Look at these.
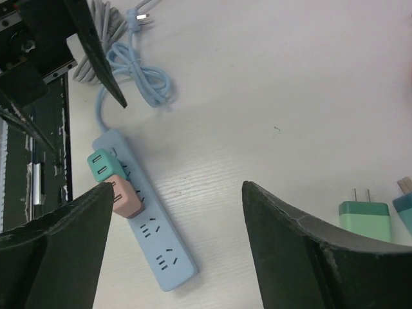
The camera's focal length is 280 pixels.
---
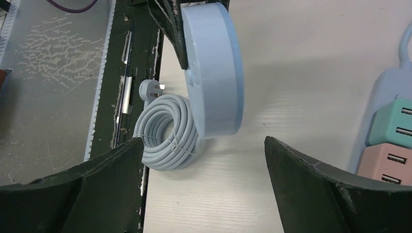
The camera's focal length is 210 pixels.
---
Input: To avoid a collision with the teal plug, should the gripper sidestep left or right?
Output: left
